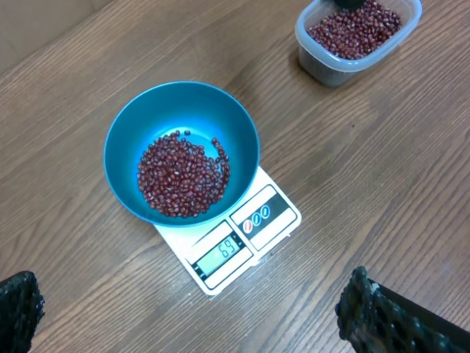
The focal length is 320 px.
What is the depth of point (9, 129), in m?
0.480
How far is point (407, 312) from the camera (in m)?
0.070
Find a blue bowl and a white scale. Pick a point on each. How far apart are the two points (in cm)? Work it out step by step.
Blue bowl: pixel (182, 106), depth ≈ 39.5 cm
White scale: pixel (219, 246), depth ≈ 38.6 cm
Difference in the image plane ≈ 17.8 cm
Depth difference = 39.5 - 38.6 = 0.9 cm
Distance = √(difference in the image plane² + depth difference²) = √(17.8² + 0.9²) = 17.8 cm
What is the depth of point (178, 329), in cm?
37.6
